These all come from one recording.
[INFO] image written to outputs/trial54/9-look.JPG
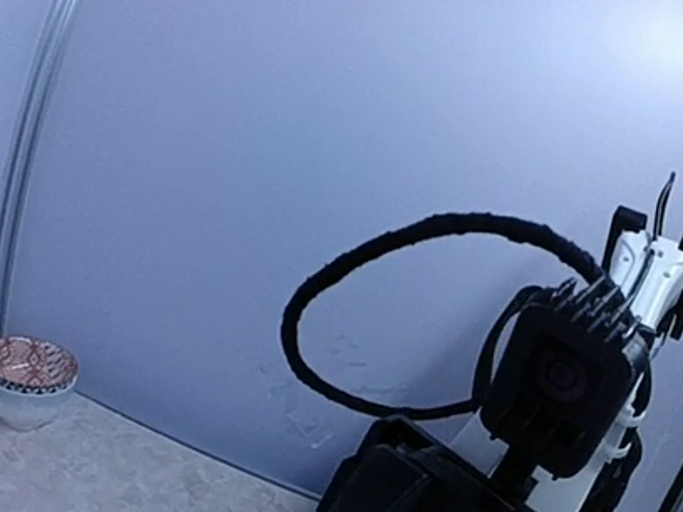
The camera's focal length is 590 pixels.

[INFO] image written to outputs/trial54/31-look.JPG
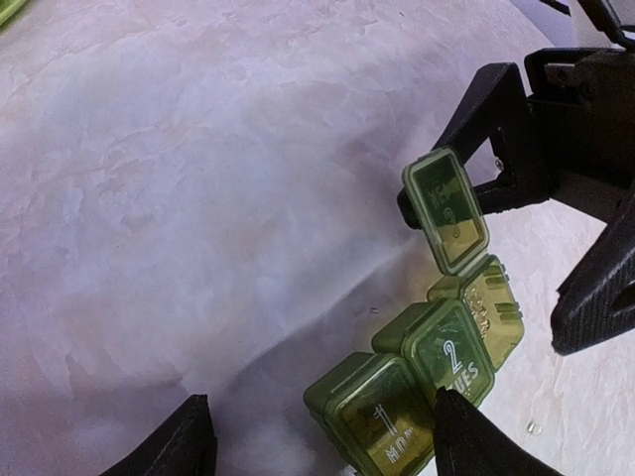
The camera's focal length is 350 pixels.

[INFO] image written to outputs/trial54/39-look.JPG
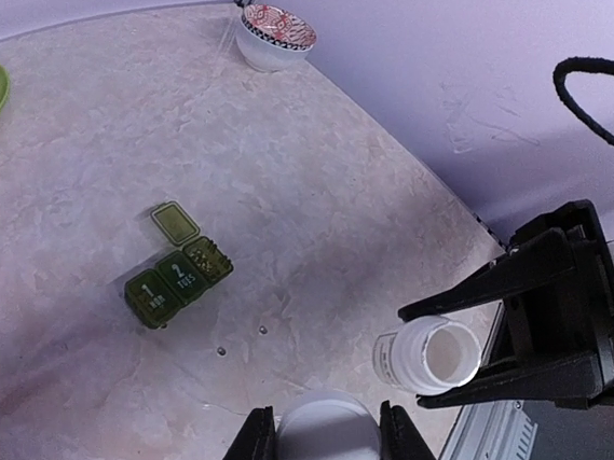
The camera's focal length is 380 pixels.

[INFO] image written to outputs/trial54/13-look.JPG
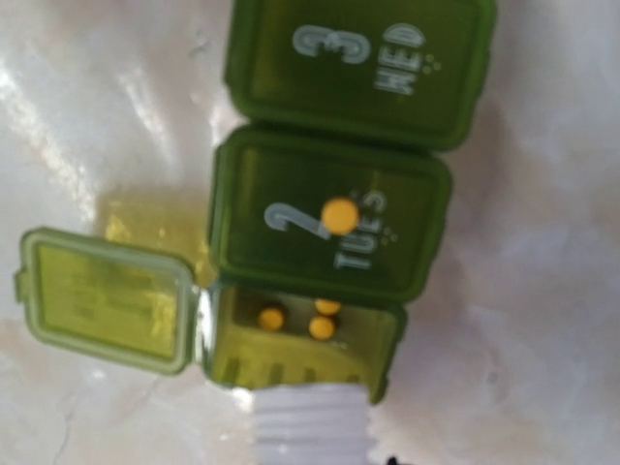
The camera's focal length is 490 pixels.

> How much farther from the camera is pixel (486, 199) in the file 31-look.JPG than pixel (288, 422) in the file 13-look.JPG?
2.0 inches
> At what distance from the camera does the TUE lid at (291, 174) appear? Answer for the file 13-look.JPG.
3.3 inches
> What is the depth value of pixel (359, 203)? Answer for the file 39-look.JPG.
18.4 inches
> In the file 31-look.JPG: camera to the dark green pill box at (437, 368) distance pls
3.9 inches
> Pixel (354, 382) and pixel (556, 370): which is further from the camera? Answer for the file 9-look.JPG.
pixel (354, 382)
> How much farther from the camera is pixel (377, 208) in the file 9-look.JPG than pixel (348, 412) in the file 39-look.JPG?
23.9 inches
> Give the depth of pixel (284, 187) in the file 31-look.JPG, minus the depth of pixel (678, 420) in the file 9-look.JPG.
-19.8 inches
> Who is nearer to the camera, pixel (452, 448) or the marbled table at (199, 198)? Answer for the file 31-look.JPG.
pixel (452, 448)
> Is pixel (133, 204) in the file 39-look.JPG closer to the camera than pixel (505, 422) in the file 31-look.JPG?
no
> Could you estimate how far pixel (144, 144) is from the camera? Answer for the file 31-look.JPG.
4.8 inches
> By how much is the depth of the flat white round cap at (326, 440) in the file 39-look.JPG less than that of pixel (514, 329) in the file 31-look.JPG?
1.4 inches
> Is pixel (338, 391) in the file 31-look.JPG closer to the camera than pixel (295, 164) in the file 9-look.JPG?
yes
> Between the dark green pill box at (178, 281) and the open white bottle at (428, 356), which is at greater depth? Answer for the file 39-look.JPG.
the dark green pill box
